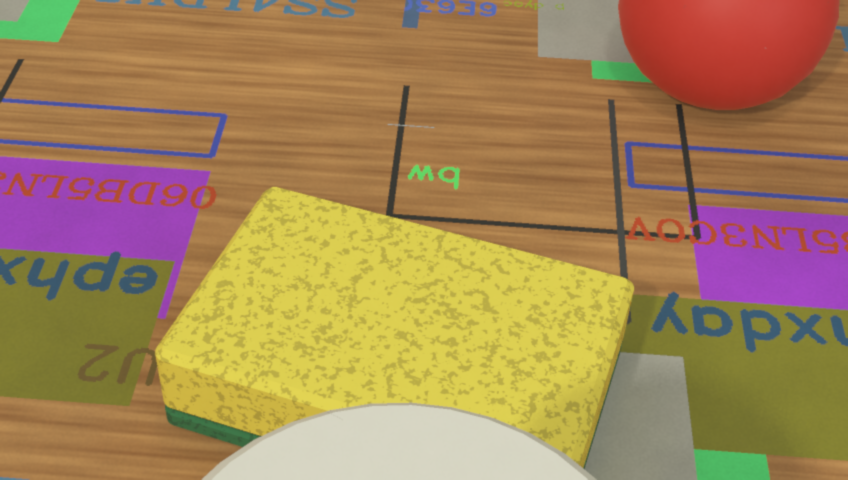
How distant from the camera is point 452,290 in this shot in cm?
30.2

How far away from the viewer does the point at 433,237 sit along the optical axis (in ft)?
1.035

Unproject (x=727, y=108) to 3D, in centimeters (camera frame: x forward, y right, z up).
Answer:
(39.2, 9.8, 4.3)

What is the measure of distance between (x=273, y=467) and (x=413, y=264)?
17.4cm

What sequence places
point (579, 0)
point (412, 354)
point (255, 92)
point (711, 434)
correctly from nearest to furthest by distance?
1. point (412, 354)
2. point (711, 434)
3. point (255, 92)
4. point (579, 0)

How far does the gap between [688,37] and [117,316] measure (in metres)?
0.188

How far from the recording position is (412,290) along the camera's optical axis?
0.988ft

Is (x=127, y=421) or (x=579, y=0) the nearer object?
(x=127, y=421)

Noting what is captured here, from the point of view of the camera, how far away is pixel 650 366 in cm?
32.2

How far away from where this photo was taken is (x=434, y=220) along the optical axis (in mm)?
361

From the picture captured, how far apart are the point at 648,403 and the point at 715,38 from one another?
120 millimetres

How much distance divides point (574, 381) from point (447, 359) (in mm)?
30

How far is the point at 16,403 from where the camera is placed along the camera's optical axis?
1.003 ft

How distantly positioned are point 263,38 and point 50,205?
0.348 feet

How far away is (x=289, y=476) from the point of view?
0.441ft

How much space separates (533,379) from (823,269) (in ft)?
0.384

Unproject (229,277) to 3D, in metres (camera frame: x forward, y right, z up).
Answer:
(0.302, -0.049, -0.009)

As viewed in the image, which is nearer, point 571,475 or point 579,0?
point 571,475

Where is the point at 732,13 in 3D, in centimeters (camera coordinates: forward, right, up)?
(36.2, 9.2, 6.8)

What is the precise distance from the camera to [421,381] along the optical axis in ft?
0.918

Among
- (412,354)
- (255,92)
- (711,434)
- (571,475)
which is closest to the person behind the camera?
(571,475)

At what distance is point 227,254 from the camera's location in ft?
1.012
